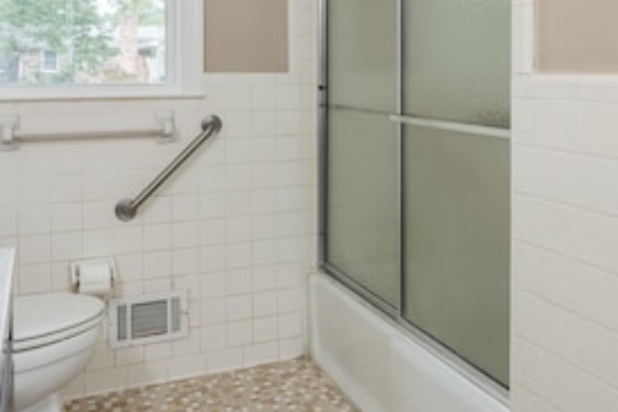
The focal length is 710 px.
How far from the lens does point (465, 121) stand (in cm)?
192

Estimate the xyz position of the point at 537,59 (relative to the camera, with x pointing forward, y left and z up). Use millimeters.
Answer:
(1431, -481, 306)

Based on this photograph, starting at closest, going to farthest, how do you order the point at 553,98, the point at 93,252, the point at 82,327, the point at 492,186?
1. the point at 553,98
2. the point at 492,186
3. the point at 82,327
4. the point at 93,252

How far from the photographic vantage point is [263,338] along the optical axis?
303cm

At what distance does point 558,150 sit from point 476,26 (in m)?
0.56

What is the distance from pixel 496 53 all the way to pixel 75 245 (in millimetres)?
1734

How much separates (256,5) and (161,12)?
1.20 ft

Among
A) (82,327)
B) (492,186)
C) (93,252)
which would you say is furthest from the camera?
(93,252)

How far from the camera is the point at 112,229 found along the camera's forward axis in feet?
9.10

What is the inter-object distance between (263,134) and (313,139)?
215mm

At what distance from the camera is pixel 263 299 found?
3009 mm

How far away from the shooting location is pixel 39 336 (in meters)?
2.16

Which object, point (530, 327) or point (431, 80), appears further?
point (431, 80)

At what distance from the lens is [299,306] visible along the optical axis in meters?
3.06

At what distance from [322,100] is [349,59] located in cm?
30

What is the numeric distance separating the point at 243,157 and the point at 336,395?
97 cm

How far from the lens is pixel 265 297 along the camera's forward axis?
9.88 ft

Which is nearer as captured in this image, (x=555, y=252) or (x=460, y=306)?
(x=555, y=252)

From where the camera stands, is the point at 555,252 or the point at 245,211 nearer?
the point at 555,252

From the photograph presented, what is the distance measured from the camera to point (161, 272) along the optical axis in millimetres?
2854

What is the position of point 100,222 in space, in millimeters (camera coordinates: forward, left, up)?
(2756, 755, -50)

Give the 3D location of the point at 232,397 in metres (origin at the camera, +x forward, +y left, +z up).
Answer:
(2.76, 0.27, -0.69)

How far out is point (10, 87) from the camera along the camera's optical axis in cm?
263
